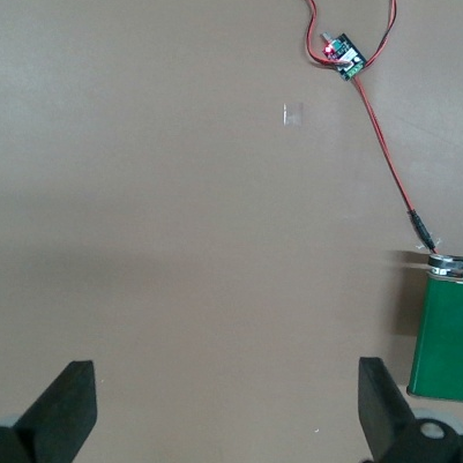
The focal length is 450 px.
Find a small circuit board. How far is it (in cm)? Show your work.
Location: (340, 50)
Edge pixels: (325, 32), (357, 72)
Apparent span = √((357 - 325)² + (72 - 32)²) = 51 px
True span ≈ 6.4 cm
Depth = focal length · true span / apparent span = 450 · 6.4 / 51 = 56.5 cm
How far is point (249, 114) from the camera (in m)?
0.573
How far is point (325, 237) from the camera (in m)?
0.595
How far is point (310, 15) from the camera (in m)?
0.561
